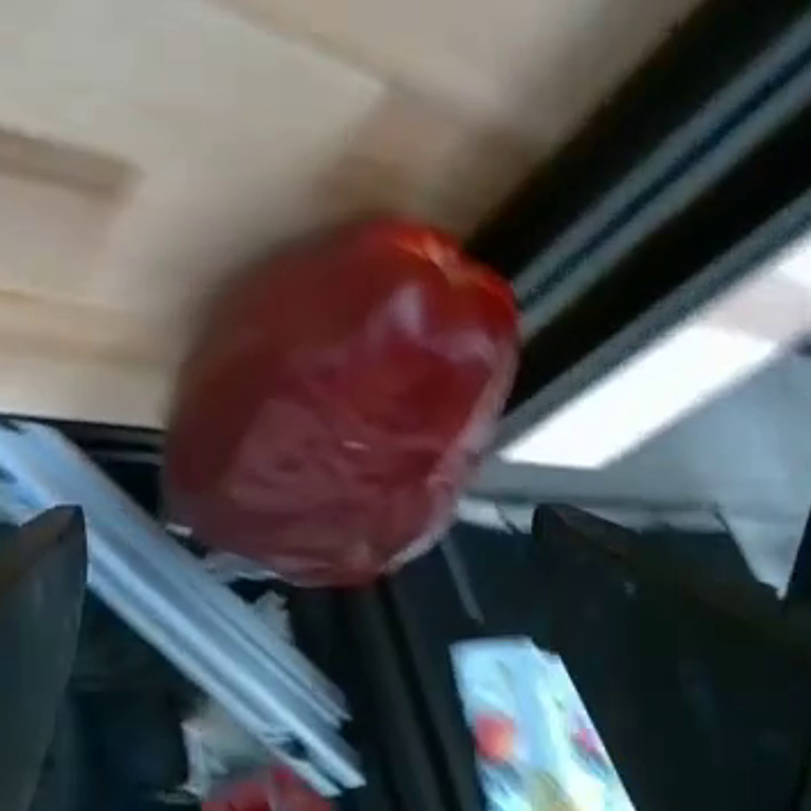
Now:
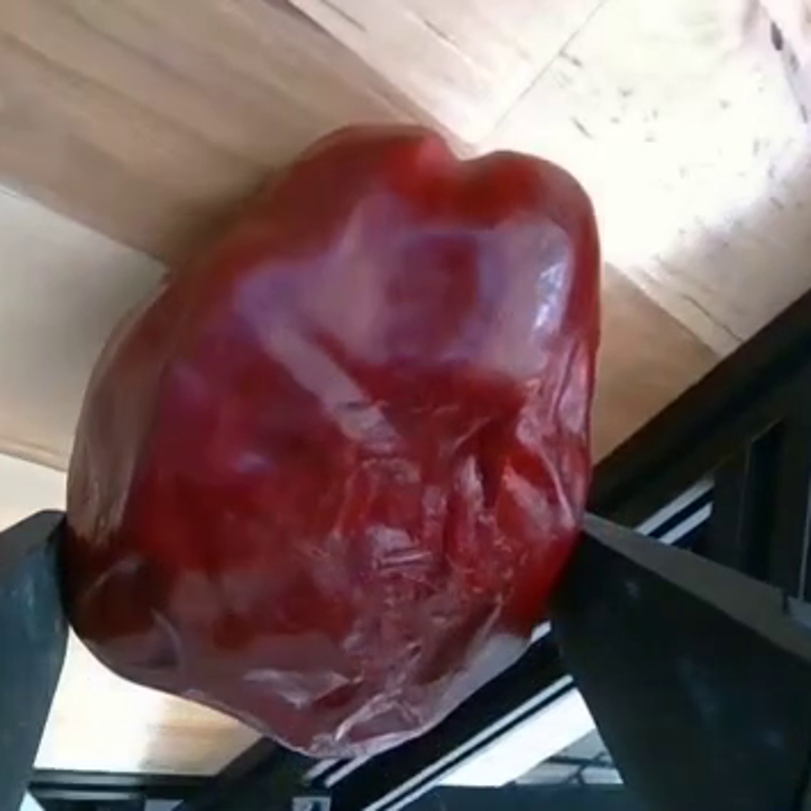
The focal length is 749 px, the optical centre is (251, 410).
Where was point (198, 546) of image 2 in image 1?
moved
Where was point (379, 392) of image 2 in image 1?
moved
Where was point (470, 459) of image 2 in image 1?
moved
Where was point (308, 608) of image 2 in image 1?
moved
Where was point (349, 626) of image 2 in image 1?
moved
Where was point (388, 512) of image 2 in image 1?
moved
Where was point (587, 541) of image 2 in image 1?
on the gripper
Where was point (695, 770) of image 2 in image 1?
on the gripper
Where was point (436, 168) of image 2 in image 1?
moved
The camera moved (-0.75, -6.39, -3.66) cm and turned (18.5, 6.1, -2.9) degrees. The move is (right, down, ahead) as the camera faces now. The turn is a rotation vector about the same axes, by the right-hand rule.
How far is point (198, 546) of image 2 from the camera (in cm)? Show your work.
In image 1: it moved, so can't triangulate
Depth ≈ 9.0 cm
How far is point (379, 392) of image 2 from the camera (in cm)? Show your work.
In image 1: it moved, so can't triangulate
Depth ≈ 8.7 cm
